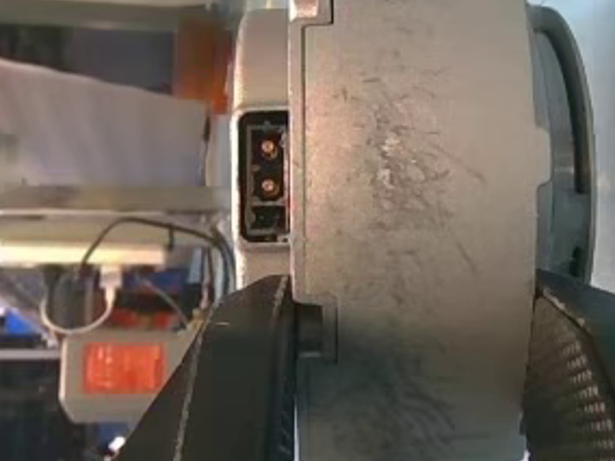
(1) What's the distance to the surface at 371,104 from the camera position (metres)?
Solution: About 0.091 metres
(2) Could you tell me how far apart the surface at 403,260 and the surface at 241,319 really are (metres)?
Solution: About 0.019 metres
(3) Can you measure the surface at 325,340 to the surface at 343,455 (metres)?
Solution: About 0.016 metres
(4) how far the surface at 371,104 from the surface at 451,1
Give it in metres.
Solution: About 0.016 metres
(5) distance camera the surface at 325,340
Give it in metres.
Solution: About 0.091 metres
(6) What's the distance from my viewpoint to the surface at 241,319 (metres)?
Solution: About 0.083 metres
